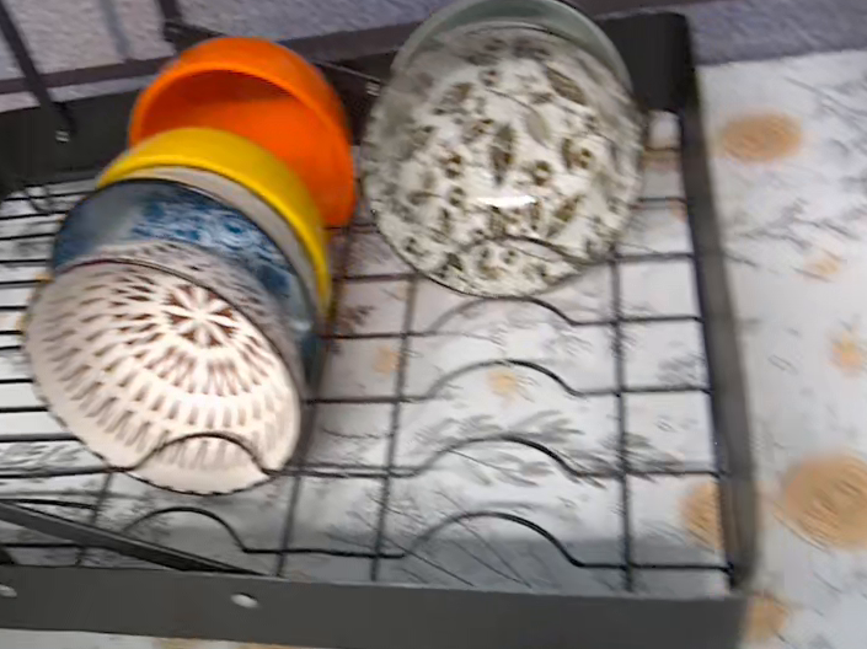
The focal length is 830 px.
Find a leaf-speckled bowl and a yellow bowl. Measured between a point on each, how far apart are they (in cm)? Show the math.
Leaf-speckled bowl: at (506, 155), depth ≈ 35.6 cm
Yellow bowl: at (241, 167), depth ≈ 33.3 cm
Gap in the image plane ≈ 11.2 cm
Depth gap = 35.6 - 33.3 = 2.3 cm
Total distance = sqrt(gap in the image plane^2 + depth gap^2) = sqrt(11.2^2 + 2.3^2) = 11.4 cm
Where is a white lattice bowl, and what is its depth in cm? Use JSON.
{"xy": [172, 371], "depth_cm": 38.2}
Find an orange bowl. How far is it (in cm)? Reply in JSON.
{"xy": [249, 90], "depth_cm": 38.7}
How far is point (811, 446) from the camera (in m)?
0.32
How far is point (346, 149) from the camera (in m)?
0.39
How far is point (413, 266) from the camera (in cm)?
39.9
